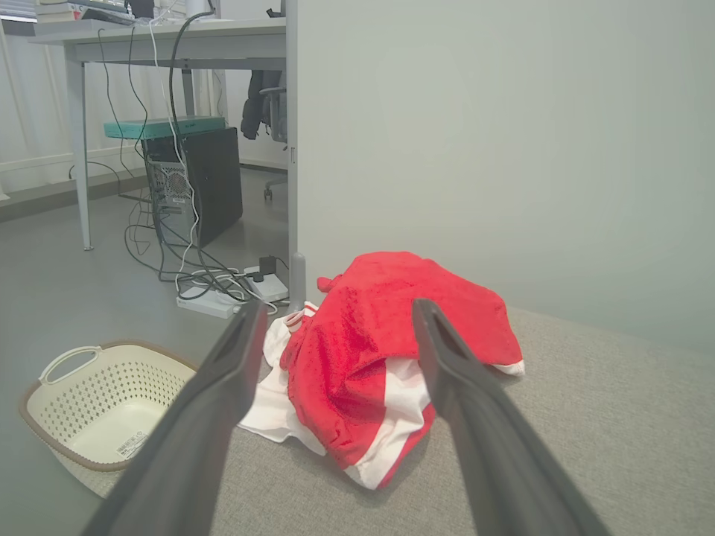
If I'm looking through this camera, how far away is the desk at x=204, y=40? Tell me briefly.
Close to 88.2 centimetres.

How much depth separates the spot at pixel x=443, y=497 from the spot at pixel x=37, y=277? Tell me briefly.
Approximately 104.1 centimetres.

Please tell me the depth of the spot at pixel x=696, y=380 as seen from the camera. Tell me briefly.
37.3 centimetres.

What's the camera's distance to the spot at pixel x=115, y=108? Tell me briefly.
Close to 184.5 centimetres.

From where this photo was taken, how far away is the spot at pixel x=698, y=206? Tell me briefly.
The camera is 60.1 centimetres from the spot at pixel x=698, y=206.

